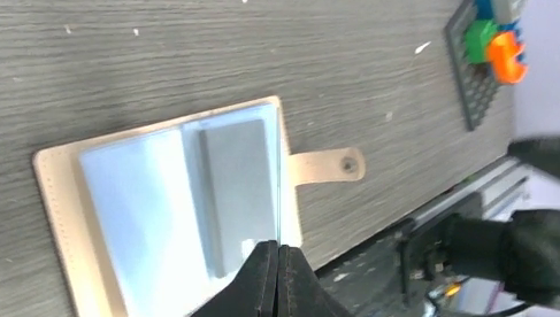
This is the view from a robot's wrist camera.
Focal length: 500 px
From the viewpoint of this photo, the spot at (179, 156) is 254mm away.
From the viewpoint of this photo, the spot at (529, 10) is 697mm away.
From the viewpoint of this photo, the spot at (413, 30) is 462mm away.
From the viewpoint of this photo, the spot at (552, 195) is 740mm away.
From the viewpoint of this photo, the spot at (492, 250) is 473mm away.
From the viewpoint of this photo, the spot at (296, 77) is 339mm away.
